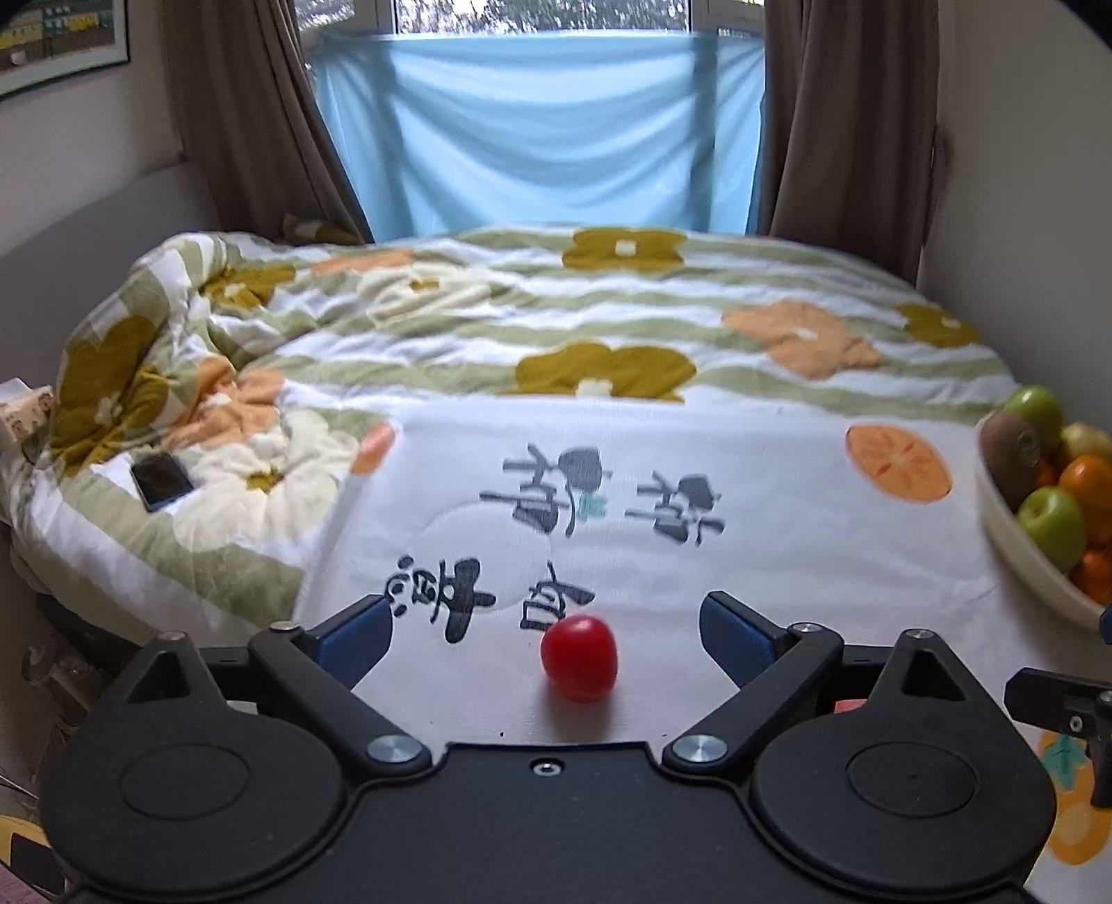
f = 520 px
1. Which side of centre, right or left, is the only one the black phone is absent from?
right
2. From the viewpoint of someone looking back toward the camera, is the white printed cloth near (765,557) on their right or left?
left
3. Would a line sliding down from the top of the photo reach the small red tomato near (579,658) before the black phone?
no
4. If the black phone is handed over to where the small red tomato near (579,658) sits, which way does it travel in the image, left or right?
right
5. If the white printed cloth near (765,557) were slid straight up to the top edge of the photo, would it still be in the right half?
yes
